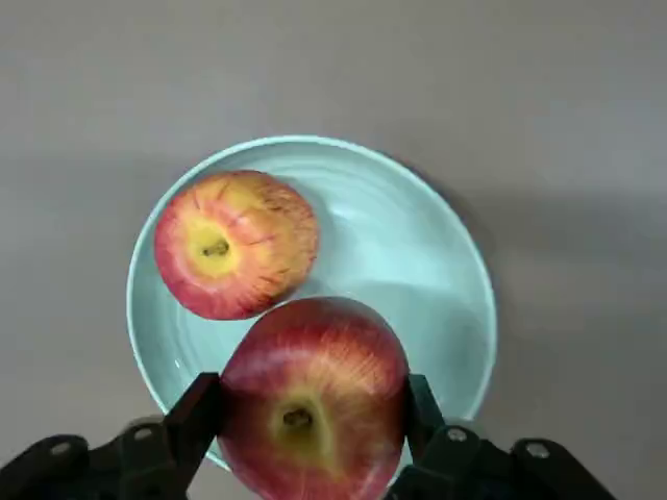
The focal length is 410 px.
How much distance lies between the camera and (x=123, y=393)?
27.2 centimetres

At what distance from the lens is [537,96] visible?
196 mm

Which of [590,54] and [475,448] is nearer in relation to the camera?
[475,448]

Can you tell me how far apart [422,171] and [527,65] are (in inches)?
2.76

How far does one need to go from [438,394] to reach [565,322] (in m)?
0.078

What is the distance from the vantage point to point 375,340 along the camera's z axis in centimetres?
13.9

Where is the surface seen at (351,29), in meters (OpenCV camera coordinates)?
(0.008, -0.116, 0.206)

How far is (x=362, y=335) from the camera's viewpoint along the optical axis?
5.40 inches

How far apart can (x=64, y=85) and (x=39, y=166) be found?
0.173ft

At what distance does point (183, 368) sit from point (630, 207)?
25.9 cm

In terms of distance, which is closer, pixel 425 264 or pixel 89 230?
pixel 425 264

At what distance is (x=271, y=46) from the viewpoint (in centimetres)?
21.4

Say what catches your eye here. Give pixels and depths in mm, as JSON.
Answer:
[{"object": "plate", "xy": [417, 302], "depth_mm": 216}]

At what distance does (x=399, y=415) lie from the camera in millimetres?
132

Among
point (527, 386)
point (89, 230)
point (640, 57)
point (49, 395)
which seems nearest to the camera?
point (640, 57)

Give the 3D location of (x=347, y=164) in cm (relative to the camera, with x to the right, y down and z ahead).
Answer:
(0.6, -4.6, 20.2)

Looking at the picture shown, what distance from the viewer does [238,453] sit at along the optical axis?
13.7cm

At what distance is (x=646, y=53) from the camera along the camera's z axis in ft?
0.608
